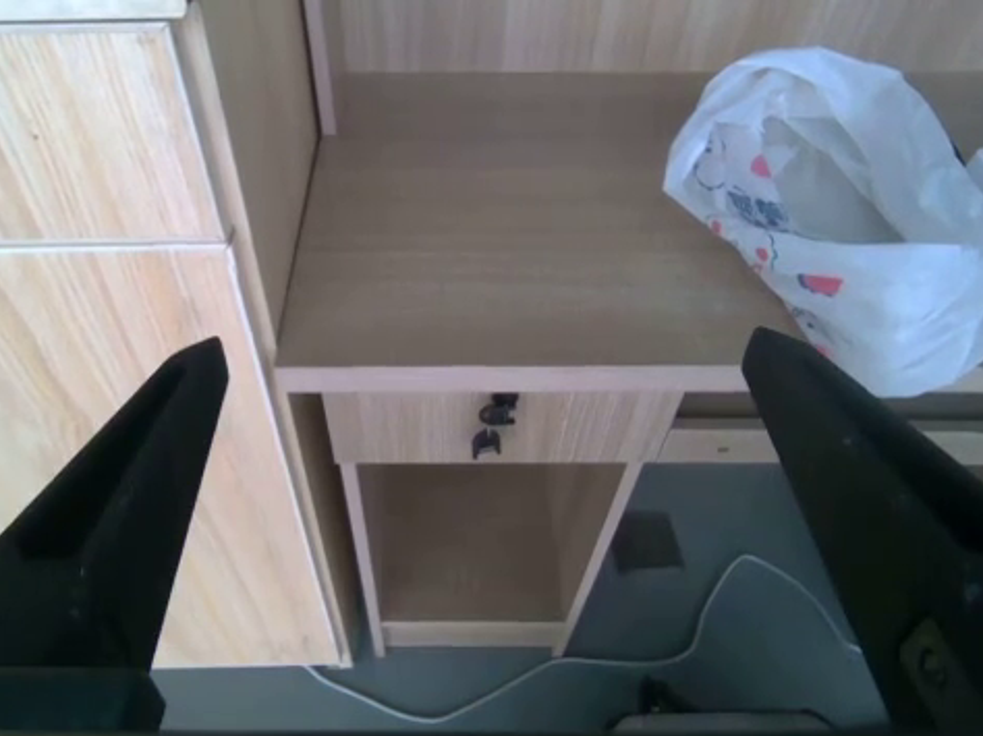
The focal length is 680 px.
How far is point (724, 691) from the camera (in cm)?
104.4
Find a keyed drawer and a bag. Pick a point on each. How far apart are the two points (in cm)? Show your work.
Keyed drawer: at (392, 428), depth ≈ 57.8 cm
Bag: at (818, 173), depth ≈ 65.3 cm
Gap in the image plane ≈ 47.9 cm
Depth gap = 65.3 - 57.8 = 7.5 cm
Total distance = √(gap in the image plane² + depth gap²) = √(47.9² + 7.5²) = 48.5 cm
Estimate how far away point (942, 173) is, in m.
0.551
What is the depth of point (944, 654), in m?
0.077
